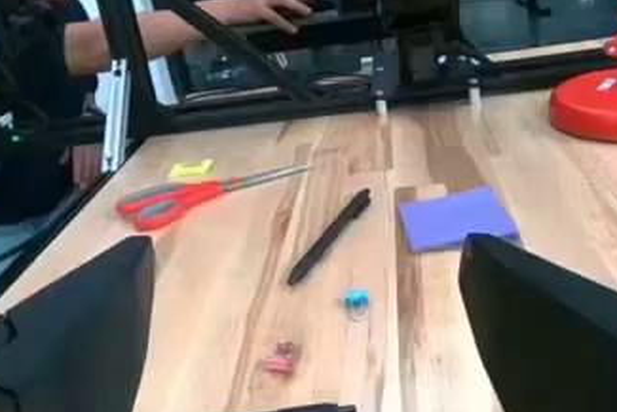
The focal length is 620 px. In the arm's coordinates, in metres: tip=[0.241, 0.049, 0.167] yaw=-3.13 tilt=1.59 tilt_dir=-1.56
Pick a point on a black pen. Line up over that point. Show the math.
Black pen: at (357, 204)
Spot straight below the gripper: below the picture
Gap right in the picture ~ 0.041 m
Gap up in the picture ~ 0.382 m
Picture right, in the arm's axes = (cos(yaw), sin(yaw)) = (cos(-3.13), sin(-3.13)) = (-1.000, -0.012)
Picture up, in the arm's axes = (-sin(yaw), cos(yaw)) = (0.012, -1.000)
Move = gap right * picture right + gap up * picture up = 0.041 * (-1.000, -0.012) + 0.382 * (0.012, -1.000) = (-0.036, -0.382) m
New position = tip + move = (0.241, 0.049) + (-0.036, -0.382) = (0.205, -0.333) m
Distance to move = sqrt((-0.036)**2 + (-0.382)**2) = 0.384 m
Lined up already (within 0.02 m)? 0.384 >= 0.02, so no
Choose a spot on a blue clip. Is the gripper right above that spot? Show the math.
Blue clip: at (357, 297)
Spot straight below the gripper: below the picture
Gap right in the picture ~ 0.023 m
Gap up in the picture ~ 0.255 m
Picture right, in the arm's axes = (cos(yaw), sin(yaw)) = (cos(-3.13), sin(-3.13)) = (-1.000, -0.012)
Picture up, in the arm's axes = (-sin(yaw), cos(yaw)) = (0.012, -1.000)
Move = gap right * picture right + gap up * picture up = 0.023 * (-1.000, -0.012) + 0.255 * (0.012, -1.000) = (-0.020, -0.255) m
New position = tip + move = (0.241, 0.049) + (-0.020, -0.255) = (0.221, -0.206) m
Distance to move = sqrt((-0.020)**2 + (-0.255)**2) = 0.256 m
Lined up (within 0.02 m)? 0.256 >= 0.02, so no
